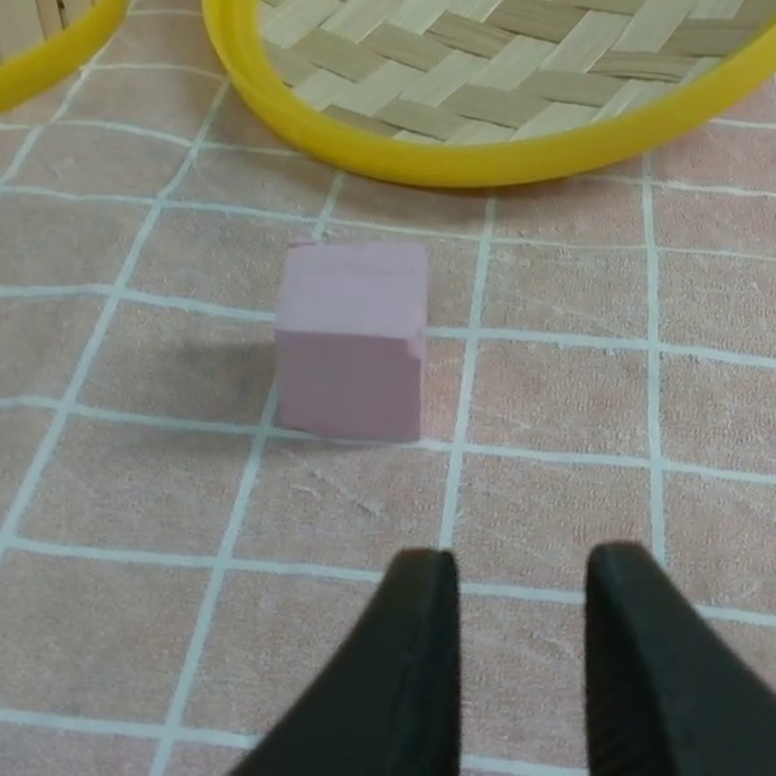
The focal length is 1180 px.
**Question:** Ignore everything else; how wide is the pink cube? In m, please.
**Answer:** 0.034

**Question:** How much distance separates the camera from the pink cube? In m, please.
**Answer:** 0.262

